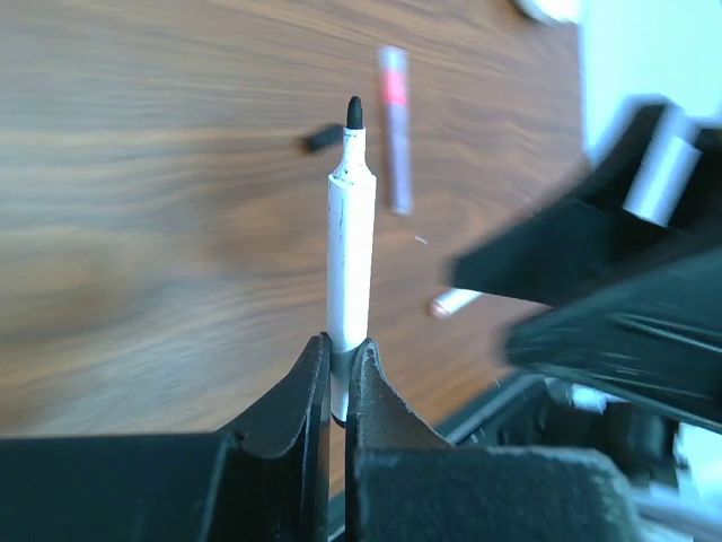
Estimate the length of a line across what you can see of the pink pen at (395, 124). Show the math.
Physical span ≈ 12.4 cm
Edges: (392, 46), (399, 213)
Span in the image = √((399 - 392)² + (213 - 46)²) = 167 px
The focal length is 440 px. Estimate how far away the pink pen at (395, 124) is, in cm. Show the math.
Depth = focal length × physical span / span in the image = 440 × 12.4 / 167 = 32.7 cm
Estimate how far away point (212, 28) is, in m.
0.225
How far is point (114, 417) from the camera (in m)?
0.196
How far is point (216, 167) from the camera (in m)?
0.229
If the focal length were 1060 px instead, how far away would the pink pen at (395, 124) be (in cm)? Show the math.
Depth = focal length × physical span / span in the image = 1060 × 12.4 / 167 = 78.7 cm
